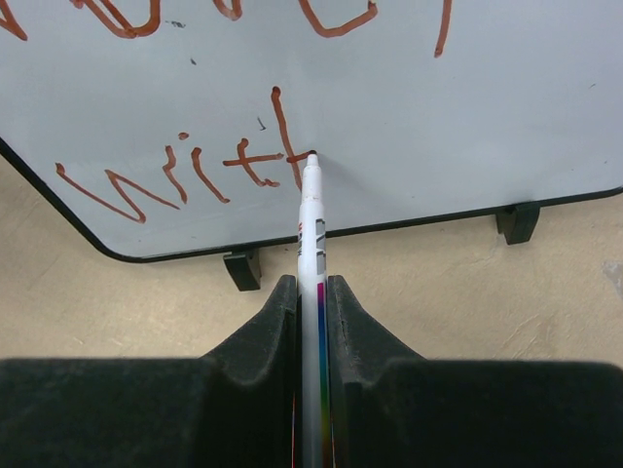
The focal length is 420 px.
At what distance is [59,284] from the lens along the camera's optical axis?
26.9 cm

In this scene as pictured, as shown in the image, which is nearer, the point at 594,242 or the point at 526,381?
the point at 526,381

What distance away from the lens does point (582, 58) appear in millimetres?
155

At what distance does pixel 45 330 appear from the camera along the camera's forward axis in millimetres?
270

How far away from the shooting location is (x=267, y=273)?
264 mm

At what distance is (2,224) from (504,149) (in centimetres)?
29.8

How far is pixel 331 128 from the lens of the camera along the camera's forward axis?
0.176 metres

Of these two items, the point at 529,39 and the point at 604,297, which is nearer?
the point at 529,39

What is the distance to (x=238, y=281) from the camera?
244 mm

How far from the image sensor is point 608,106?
0.175 meters

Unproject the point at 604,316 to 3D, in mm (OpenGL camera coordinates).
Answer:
(181, -51, -256)

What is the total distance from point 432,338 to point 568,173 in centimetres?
12.1

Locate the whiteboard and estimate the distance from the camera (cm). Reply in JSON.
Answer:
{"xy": [501, 108], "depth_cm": 17.2}

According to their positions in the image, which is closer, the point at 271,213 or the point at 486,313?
the point at 271,213

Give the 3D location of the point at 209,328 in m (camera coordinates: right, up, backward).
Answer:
(-0.064, -0.059, -0.266)

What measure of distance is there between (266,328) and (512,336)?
0.215 metres

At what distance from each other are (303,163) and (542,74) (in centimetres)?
10.2

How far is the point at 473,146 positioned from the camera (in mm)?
188
